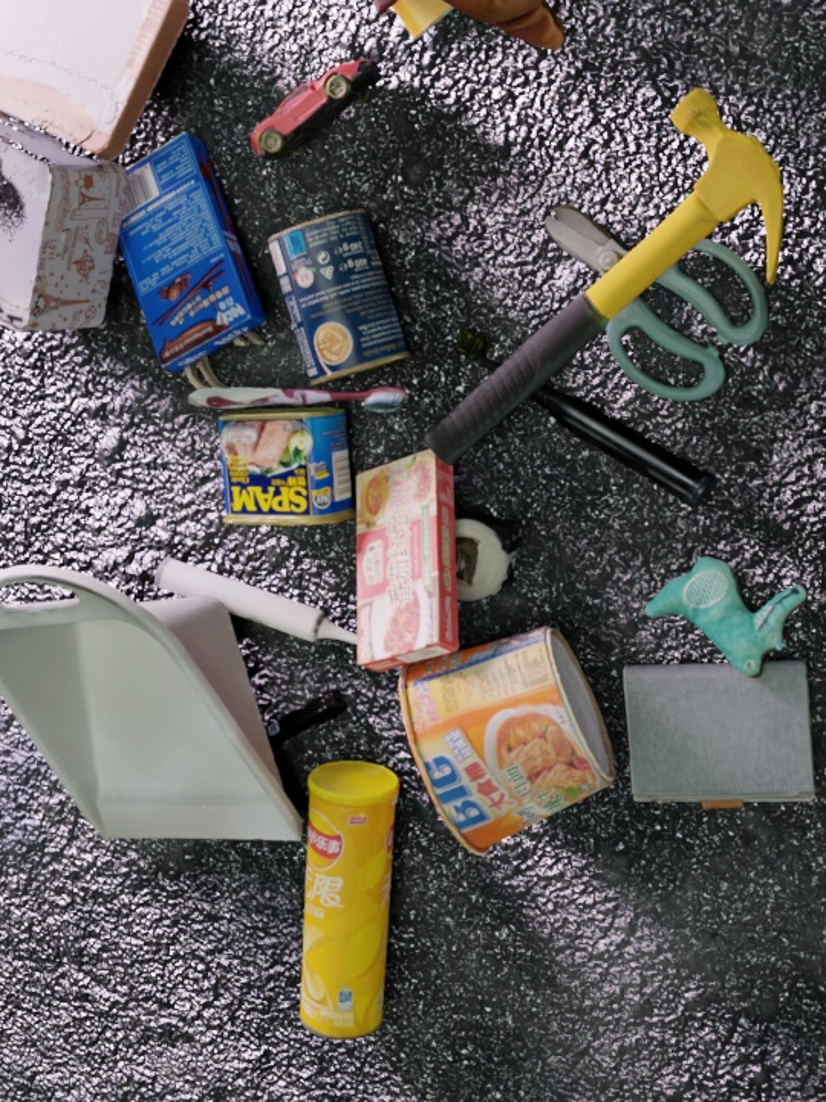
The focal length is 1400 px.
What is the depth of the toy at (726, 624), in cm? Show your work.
Edges: (670, 580), (782, 648)
Real span across the view ≈ 9.3 cm
Apparent span = √((782 − 670)² + (648 − 580)²) = 131 px
Distance = focal length × real span ÷ apparent span = 1400 × 9.3 ÷ 131 = 99.4 cm
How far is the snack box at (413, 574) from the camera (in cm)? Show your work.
Edges: (402, 457), (409, 663)
Real span across the view ≈ 14.9 cm
Apparent span = √((409 − 402)² + (663 − 457)²) = 206 px
Distance = focal length × real span ÷ apparent span = 1400 × 14.9 ÷ 206 = 101.3 cm
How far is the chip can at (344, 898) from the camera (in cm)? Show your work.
Edges: (352, 760), (344, 1038)
Real span across the view ≈ 22.3 cm
Apparent span = √((352 − 344)² + (1038 − 760)²) = 278 px
Distance = focal length × real span ÷ apparent span = 1400 × 22.3 ÷ 278 = 112.3 cm
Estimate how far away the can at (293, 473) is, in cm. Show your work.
Edges: (220, 465), (351, 466)
Real span across the view ≈ 9.9 cm
Apparent span = √((351 − 220)² + (466 − 465)²) = 131 px
Distance = focal length × real span ÷ apparent span = 1400 × 9.9 ÷ 131 = 105.8 cm
